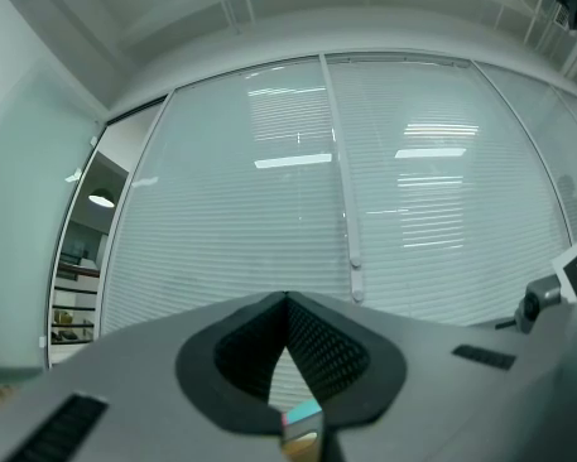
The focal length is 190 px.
1. How far away does the blinds @ (258,193) sit from the point where this was shot?
A. 65.6 cm B. 111.8 cm
A. 65.6 cm
2. Estimate how far from the lens the surface at (321,100) is.
A. 45.0 cm B. 115.4 cm C. 28.1 cm D. 72.1 cm
D. 72.1 cm
3. Which one is closer to the lens, the surface at (162,270) or the surface at (249,52), in this image?
A. the surface at (162,270) B. the surface at (249,52)
A. the surface at (162,270)
4. camera to the surface at (370,266) longer than camera to the surface at (210,86)?
A. No B. Yes
A. No
5. Does the surface at (318,47) lie farther from the camera than the surface at (412,288)?
A. Yes B. No
A. Yes
6. The surface at (321,100) is how far from the blinds @ (258,193)?
A. 13.6 cm B. 52.3 cm C. 26.7 cm
B. 52.3 cm
